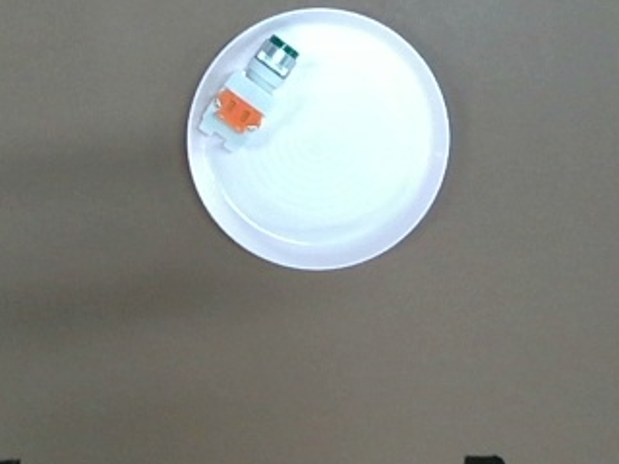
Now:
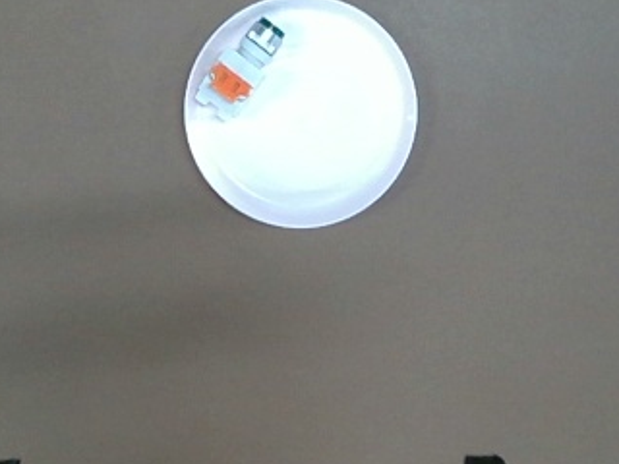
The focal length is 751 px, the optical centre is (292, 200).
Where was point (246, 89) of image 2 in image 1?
[257, 118]
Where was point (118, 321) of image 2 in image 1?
[120, 372]
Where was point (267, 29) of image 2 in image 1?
[279, 49]
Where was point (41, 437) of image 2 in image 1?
out of view
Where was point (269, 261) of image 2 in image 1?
[285, 303]
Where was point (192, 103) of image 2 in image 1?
[195, 133]
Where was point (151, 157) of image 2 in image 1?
[151, 192]
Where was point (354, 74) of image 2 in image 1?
[377, 95]
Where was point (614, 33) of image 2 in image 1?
out of view
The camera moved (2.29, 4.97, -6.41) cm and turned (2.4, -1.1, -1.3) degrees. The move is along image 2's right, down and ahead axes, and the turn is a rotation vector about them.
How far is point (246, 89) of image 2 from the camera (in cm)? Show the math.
In image 1: (257, 118)
Lens distortion: small
Corrected for the turn = (257, 118) rotated by (-2.4, 1.1, 1.3) degrees = (273, 149)
Disparity in y = 149 - 89 = 60 px
Pixels from centre = 149 - 200 = -51 px
Depth = (focal length * move down - pixels from centre * move ahead) / disparity = (751 * 4.97 - (-51) * (-6.41)) / 60 = (3732.47 - 326.91) / 60 = 3405.56 / 60 = 56.8 cm
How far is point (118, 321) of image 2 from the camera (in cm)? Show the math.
In image 1: (120, 372)
Lens distortion: small
Corrected for the turn = (120, 372) rotated by (-2.4, 1.1, 1.3) degrees = (129, 401)
Disparity in y = 401 - 321 = 80 px
Pixels from centre = 401 - 200 = 201 px
Depth = (focal length * move down - pixels from centre * move ahead) / disparity = (751 * 4.97 - 201 * (-6.41)) / 80 = (3732.47 - (-1288.41)) / 80 = 5020.88 / 80 = 62.8 cm
